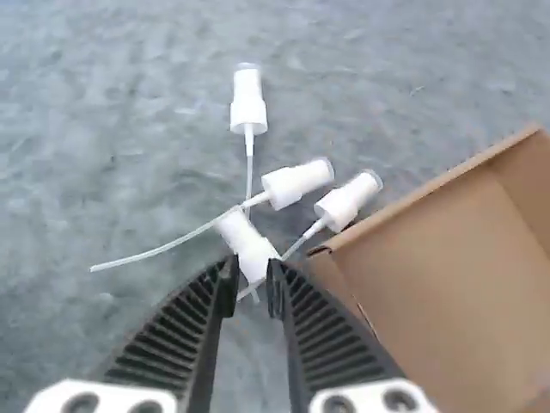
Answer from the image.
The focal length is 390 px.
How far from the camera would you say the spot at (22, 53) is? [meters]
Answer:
Approx. 0.260 meters.
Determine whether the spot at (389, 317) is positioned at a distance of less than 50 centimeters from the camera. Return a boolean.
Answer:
True
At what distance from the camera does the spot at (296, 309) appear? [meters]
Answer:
Approx. 0.107 meters.
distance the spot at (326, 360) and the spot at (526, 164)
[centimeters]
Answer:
Approx. 23.0 centimeters.
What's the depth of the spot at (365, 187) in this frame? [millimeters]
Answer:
Approx. 252 millimeters.
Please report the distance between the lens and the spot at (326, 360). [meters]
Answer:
Approx. 0.089 meters.
